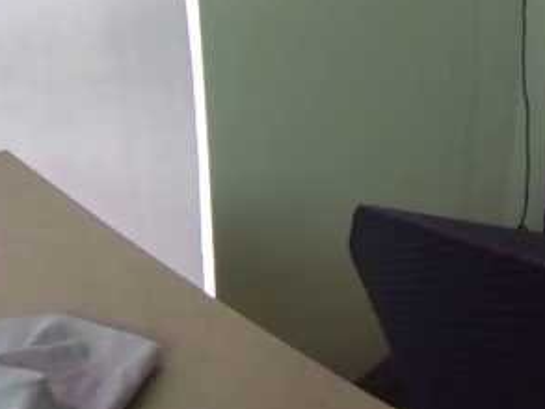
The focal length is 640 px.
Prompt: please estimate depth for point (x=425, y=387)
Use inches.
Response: 4 in

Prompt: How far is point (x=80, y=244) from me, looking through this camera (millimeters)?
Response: 405 mm

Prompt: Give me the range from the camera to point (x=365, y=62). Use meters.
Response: 0.97 m

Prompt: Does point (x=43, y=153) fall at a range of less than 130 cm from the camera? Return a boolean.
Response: true

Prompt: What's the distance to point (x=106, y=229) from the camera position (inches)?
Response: 17 in

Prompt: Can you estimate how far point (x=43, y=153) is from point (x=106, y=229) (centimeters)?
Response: 26 cm

